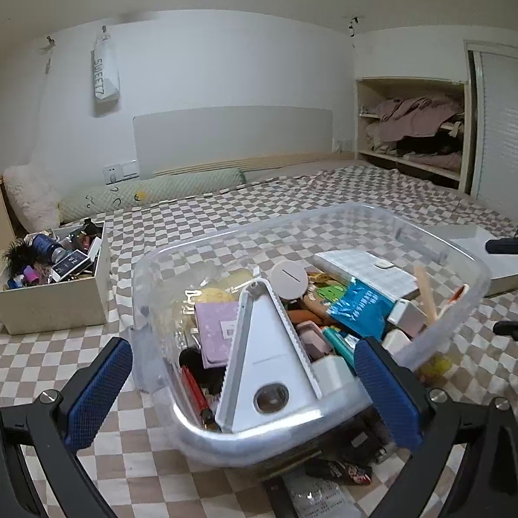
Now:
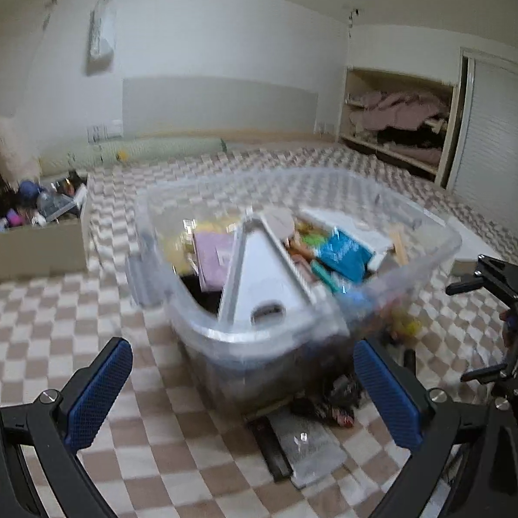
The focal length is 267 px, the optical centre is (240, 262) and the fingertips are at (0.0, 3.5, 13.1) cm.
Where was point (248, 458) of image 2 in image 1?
[260, 516]
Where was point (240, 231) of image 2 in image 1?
[245, 299]
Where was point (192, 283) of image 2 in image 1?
[195, 359]
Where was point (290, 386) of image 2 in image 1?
[305, 449]
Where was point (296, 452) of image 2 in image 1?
[308, 511]
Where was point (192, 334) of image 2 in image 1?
[187, 440]
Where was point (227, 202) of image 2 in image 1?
[231, 260]
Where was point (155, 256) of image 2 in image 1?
[153, 340]
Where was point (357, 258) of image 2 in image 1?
[376, 312]
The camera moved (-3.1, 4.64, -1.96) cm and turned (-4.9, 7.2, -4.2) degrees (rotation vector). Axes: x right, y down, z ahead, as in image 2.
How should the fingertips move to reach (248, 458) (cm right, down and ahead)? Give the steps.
Same point in image 1: (260, 516)
Lens distortion: large, but it mostly cancels out here
With the camera's turn undone = (260, 516) rotated by (4.9, -7.2, 4.2) degrees = (210, 476)
Disparity in x = 210 - 248 = -38 px
Pixels from centre = 210 - 240 = -30 px
Depth = (focal length × move right - pixels from centre × move ahead) / disparity = (267 × (-3.1) - (-30) × (-1.96)) / (-38) = (-827.7 - 58.8) / (-38) = -886.5 / (-38) = 23.3 cm
Right of the camera ≈ 0.9 cm
Down from the camera ≈ 21.2 cm
From the fingertips = (right, down, depth) - fingertips = (0.9, 21.2, 23.3) - (0.0, 3.5, 13.1) = (0.9, 17.7, 10.2) cm
Is that point where the fingertips would close? no
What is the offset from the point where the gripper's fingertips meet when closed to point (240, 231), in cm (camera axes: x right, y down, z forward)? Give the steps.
Same point in image 1: (245, 299)
Lens distortion: small
With the camera's turn undone = (245, 299) rotated by (4.9, -7.2, 4.2) degrees = (210, 275)
Disparity in y = 275 - 231 = 44 px
Pixels from centre = 275 - 262 = 13 px
Depth = (focal length × move down - pixels from centre × move ahead) / disparity = (267 × 4.64 - 13 × (-1.96)) / 44 = (1238.88 - (-25.48)) / 44 = 1264.36 / 44 = 28.7 cm
Right of the camera = (x - centre x) × depth / focal length = (240 - 240) × 28.7 / 267 = 0.0 cm
Down from the camera = (y - centre y) × depth / focal length = (231 - 262) × 28.7 / 267 = -3.3 cm
From the fingertips = (right, down, depth) - fingertips = (0.0, -3.3, 28.7) - (0.0, 3.5, 13.1) = (0.0, -6.8, 15.6) cm
Is that point where the fingertips would close? no
